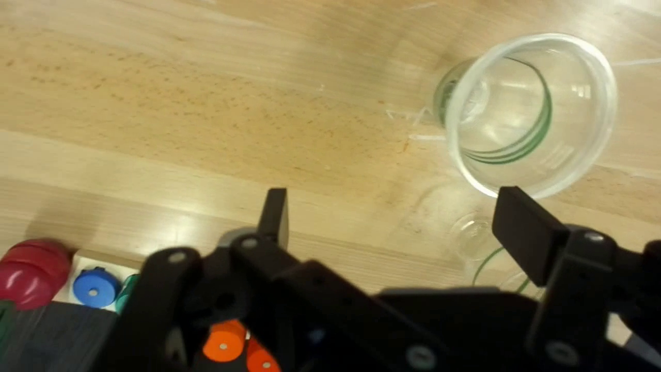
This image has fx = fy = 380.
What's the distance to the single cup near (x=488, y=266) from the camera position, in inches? about 15.5 in
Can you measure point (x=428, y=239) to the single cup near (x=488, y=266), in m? about 0.074 m
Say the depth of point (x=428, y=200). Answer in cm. about 36.0 cm
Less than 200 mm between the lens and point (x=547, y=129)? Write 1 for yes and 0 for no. 0
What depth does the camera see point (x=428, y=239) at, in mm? about 377 mm
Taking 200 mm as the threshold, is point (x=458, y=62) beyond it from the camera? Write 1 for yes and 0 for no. 1
